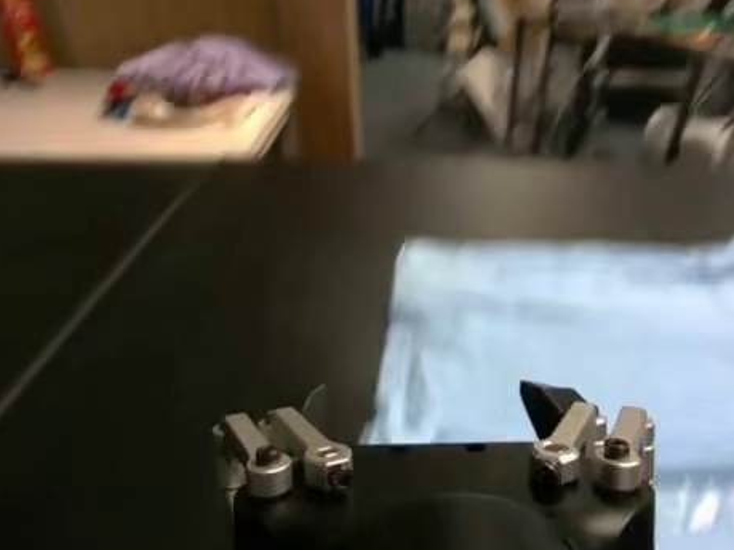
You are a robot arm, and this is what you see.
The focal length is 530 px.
dist the spot at x=426, y=271 to the spot at x=413, y=413, in inches? Return JSON. Answer: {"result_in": 6.7}
Could you work out the distance between the spot at x=731, y=277 and the spot at x=99, y=398, in inches? Return JSON. Answer: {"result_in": 19.7}
Is it the case that the spot at x=255, y=346 lies farther from the camera than the spot at x=451, y=2? Return JSON. Answer: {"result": false}
